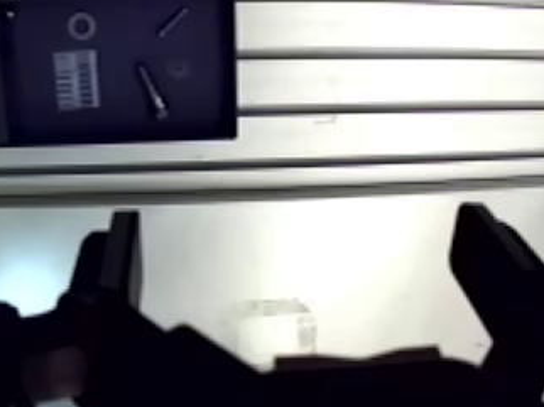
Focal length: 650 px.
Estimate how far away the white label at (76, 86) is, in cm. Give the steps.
True span: about 5.1 cm
Endpoints: (74, 50), (78, 109)
Span in pixels = sqrt((78 - 74)^2 + (109 - 50)^2) = 59 px
Depth = focal length * true span / span in pixels = 650 * 5.1 / 59 = 56.2 cm
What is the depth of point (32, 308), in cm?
61.8
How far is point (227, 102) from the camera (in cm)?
54.4
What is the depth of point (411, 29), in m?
0.54
